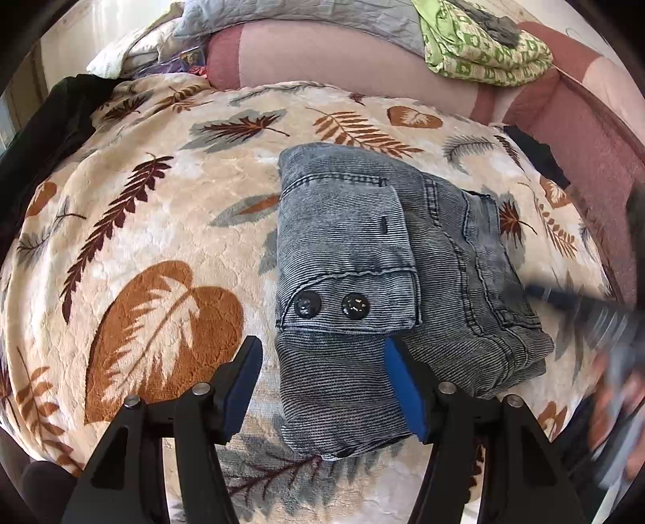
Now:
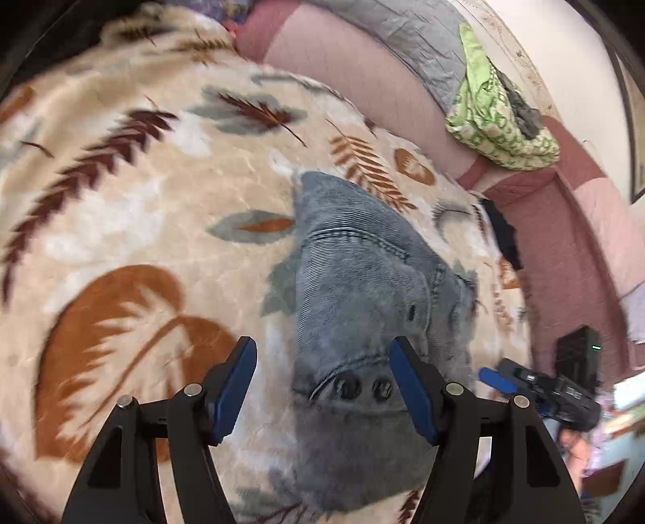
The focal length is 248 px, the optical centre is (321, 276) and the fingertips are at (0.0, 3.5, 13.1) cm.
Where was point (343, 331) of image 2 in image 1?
[301, 255]
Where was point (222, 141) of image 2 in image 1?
[212, 159]
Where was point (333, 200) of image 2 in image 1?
[298, 161]
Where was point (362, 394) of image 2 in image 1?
[327, 310]
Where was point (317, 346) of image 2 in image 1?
[282, 277]
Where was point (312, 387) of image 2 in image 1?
[280, 315]
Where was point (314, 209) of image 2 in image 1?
[285, 175]
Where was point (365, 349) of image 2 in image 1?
[325, 267]
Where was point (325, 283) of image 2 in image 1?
[288, 223]
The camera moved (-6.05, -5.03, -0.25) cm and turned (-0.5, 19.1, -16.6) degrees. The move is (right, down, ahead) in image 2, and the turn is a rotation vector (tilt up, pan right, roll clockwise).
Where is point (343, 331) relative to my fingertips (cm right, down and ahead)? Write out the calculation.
Match in image 1: (301, 255)
Lens distortion: small
Without the rotation = (301, 255) rotated by (0.5, -19.1, 16.6) degrees = (221, 233)
Shift in x = 221 − 343 = -122 px
Pixels from centre = 221 − 321 = -100 px
Depth = (focal length × move right − pixels from centre × move ahead) / shift = (248 × (-6.05) − (-100) × (-0.25)) / (-122) = (-1500.4 − 25) / (-122) = -1525.4 / (-122) = 12.5 cm
Right of the camera = (x − centre x) × depth / focal length = (343 − 321) × 12.5 / 248 = 1.1 cm
Down from the camera = (y − centre y) × depth / focal length = (331 − 276) × 12.5 / 248 = 2.8 cm
From the fingertips = (right, down, depth) − fingertips = (1.1, 2.8, 12.5) − (0.0, 3.5, 13.1) = (1.1, -0.7, -0.6) cm
Between the fingers? yes
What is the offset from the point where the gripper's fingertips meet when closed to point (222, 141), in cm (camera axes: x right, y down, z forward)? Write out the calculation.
Match in image 1: (212, 159)
Lens distortion: large, but it has little effect on this depth
Without the rotation = (212, 159) rotated by (0.5, -19.1, 16.6) degrees = (144, 86)
Shift in x = 144 − 222 = -78 px
Pixels from centre = 144 − 321 = -177 px
Depth = (focal length × move right − pixels from centre × move ahead) / shift = (248 × (-6.05) − (-177) × (-0.25)) / (-78) = (-1500.4 − 44.25) / (-78) = -1544.65 / (-78) = 19.8 cm
Right of the camera ≈ -9.5 cm
Down from the camera ≈ -13.0 cm
From the fingertips = (right, down, depth) − fingertips = (-9.5, -13.0, 19.8) − (0.0, 3.5, 13.1) = (-9.5, -16.5, 6.7) cm
Between the fingers? no
